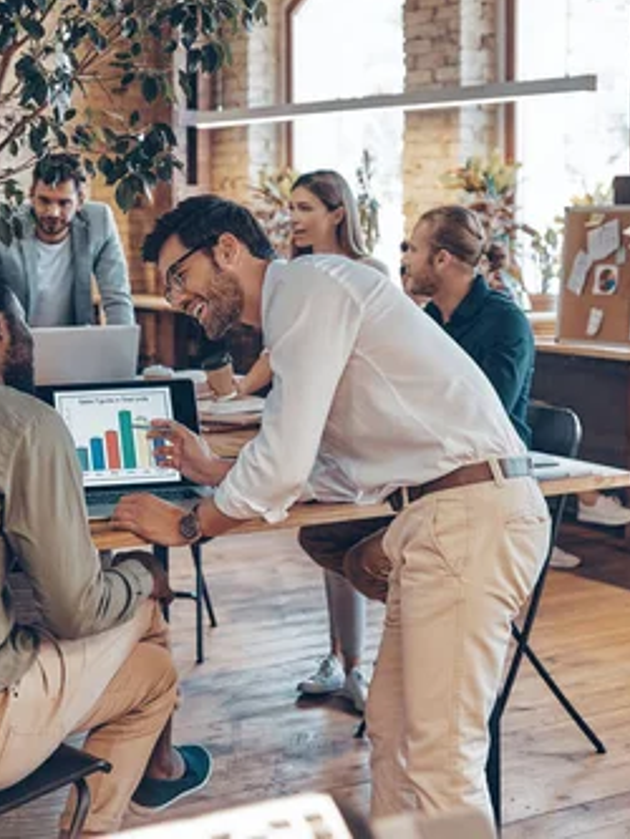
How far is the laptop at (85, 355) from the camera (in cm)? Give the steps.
Opposite edges: (33, 357), (139, 352)
Physical size ≈ 27.1 cm
Size in the image = √((139 - 33)² + (357 - 352)²) = 106 px
Focal length ≈ 1560 px
Depth = focal length · physical size / size in the image = 1560 · 27.1 / 106 = 398.8 cm
